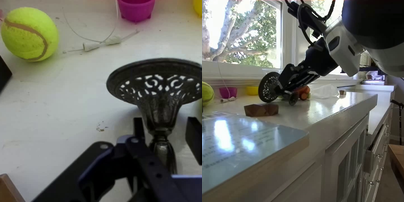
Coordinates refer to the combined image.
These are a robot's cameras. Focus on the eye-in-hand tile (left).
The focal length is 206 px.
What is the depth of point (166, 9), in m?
0.35
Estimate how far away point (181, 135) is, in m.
0.21
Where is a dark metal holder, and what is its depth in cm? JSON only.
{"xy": [160, 112], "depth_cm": 16.0}
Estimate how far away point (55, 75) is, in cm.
26.1
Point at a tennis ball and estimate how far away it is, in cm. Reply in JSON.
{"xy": [29, 34], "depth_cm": 23.3}
